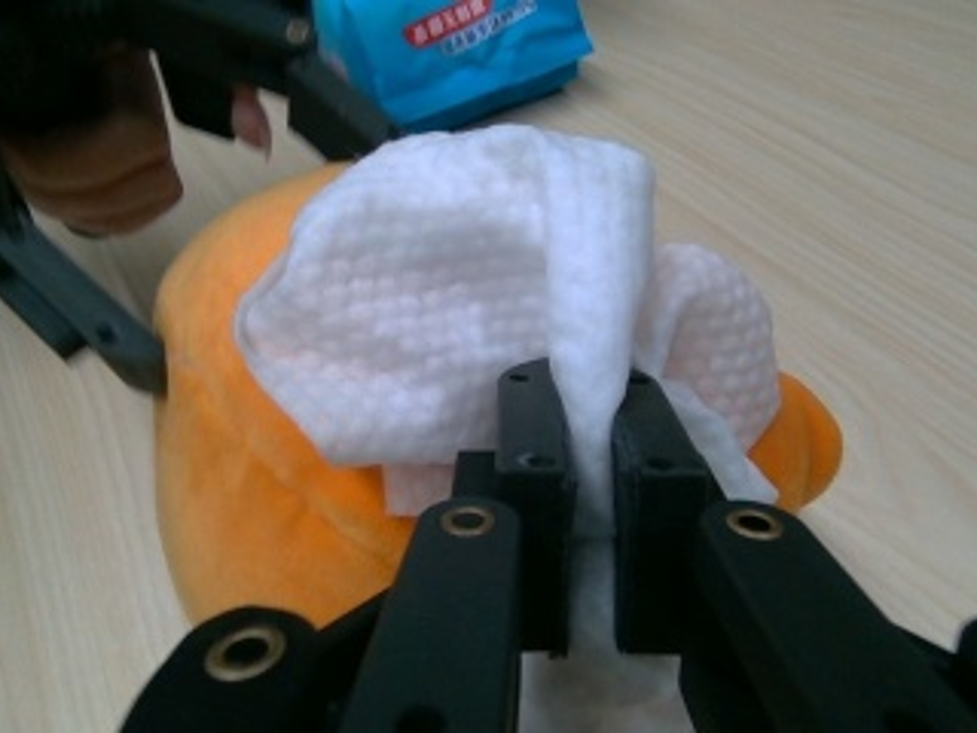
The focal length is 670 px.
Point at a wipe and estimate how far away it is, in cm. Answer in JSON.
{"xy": [456, 306], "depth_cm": 9.9}
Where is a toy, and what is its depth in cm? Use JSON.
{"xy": [242, 490], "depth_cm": 10.3}
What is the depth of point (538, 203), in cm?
9.8
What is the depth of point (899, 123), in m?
0.308
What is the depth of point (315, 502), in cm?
9.9
